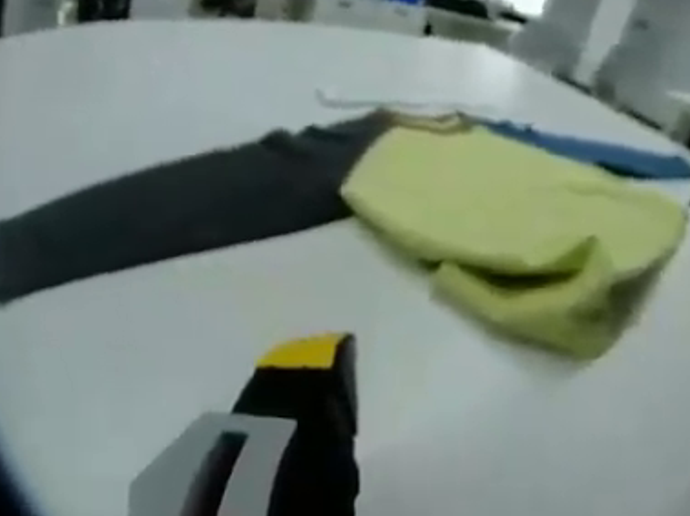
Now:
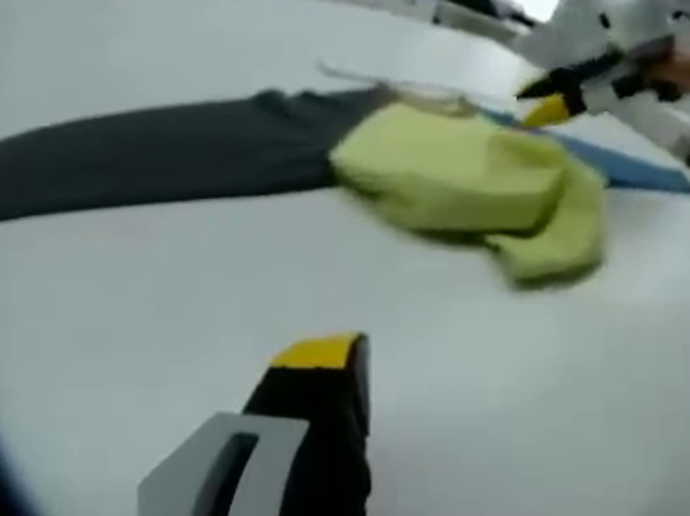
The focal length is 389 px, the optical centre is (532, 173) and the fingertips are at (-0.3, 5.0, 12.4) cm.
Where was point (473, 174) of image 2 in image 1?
[478, 190]
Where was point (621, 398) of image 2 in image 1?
[633, 397]
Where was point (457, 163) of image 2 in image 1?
[461, 181]
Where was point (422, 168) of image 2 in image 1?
[428, 191]
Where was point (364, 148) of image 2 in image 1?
[370, 178]
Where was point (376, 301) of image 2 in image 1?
[387, 330]
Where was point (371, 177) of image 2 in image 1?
[380, 206]
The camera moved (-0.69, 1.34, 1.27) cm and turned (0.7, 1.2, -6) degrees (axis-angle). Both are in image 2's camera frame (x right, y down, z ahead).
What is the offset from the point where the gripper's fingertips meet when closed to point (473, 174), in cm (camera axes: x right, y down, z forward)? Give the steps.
In image 1: (478, 190)
Lens distortion: small
With the camera's turn undone = (478, 190) rotated by (-0.7, -1.2, 6) degrees = (468, 189)
Parallax in y = 189 - 174 = 15 px
Pixels from centre = 189 - 173 = 16 px
Depth = (focal length * move down - pixels from centre * move ahead) / parallax = (389 * 1.34 - 16 * 1.27) / 15 = (521.26 - 20.32) / 15 = 500.94 / 15 = 33.4 cm
Right of the camera = (x - centre x) * depth / focal length = (473 - 532) * 33.4 / 389 = -5.1 cm
Down from the camera = (y - centre y) * depth / focal length = (174 - 173) * 33.4 / 389 = 0.1 cm
Offset = (right, down, depth) - fingertips = (-5.1, 0.1, 33.4) - (-0.3, 5.0, 12.4) = (-4.8, -4.9, 21.0) cm
Between the fingers? no
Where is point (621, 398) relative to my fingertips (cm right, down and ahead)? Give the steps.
In image 1: (633, 397)
Lens distortion: significant, but it mostly cancels in the depth
With the camera's turn undone = (633, 397) rotated by (-0.7, -1.2, 6) degrees = (601, 411)
Parallax in x = 601 - 621 = -20 px
Pixels from centre = 601 - 532 = 69 px
Depth = (focal length * move right - pixels from centre * move ahead) / parallax = (389 * (-0.69) - 69 * 1.27) / (-20) = (-268.41 - 87.63) / (-20) = -356.04 / (-20) = 17.8 cm
Right of the camera ≈ 4.8 cm
Down from the camera ≈ 12.0 cm
Offset = (right, down, depth) - fingertips = (4.8, 12.0, 17.8) - (-0.3, 5.0, 12.4) = (5.1, 7.0, 5.4) cm
Between the fingers? no
